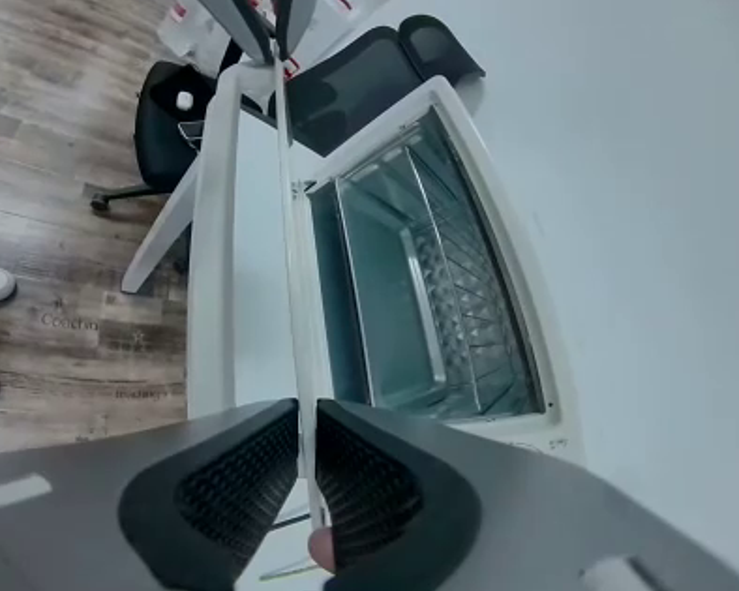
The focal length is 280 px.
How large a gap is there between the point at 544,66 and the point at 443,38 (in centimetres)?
33.0

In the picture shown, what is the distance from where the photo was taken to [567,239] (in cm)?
58.2

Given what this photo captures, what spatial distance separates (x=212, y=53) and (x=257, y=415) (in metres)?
2.145

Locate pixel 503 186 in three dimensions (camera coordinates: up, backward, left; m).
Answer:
(0.089, -0.226, -0.117)

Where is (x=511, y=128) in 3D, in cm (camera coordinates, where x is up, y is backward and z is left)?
(42.9, -65.9, -39.5)

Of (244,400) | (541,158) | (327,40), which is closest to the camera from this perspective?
(244,400)

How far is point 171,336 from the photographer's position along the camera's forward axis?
0.863m

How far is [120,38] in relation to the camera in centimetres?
78.9

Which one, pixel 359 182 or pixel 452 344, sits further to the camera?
pixel 452 344

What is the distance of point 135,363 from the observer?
0.735 meters

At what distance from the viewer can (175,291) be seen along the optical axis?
0.913m

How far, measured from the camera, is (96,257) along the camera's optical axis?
26.80 inches

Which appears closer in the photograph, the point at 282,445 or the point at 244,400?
the point at 282,445

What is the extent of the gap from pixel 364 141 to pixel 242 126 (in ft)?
0.685

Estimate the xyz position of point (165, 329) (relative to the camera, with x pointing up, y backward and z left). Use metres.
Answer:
(-0.140, -0.853, 0.721)

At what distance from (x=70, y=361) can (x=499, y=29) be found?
1.712 metres

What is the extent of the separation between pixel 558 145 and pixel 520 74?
26.1 centimetres

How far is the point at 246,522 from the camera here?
0.075m

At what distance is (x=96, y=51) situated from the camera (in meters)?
0.677

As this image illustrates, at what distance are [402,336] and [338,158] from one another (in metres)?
0.270

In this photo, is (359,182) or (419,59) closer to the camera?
(359,182)

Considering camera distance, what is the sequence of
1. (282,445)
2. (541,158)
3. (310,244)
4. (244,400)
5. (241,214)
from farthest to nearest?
1. (541,158)
2. (310,244)
3. (241,214)
4. (244,400)
5. (282,445)

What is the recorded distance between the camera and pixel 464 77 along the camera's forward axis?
0.731 meters
